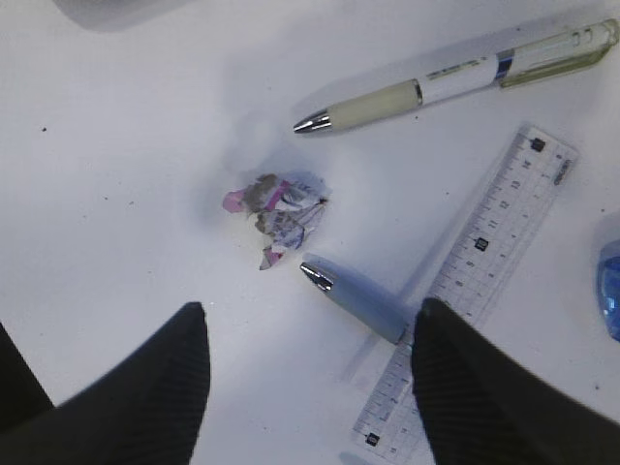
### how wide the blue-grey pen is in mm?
About 13 mm

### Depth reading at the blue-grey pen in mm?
About 214 mm

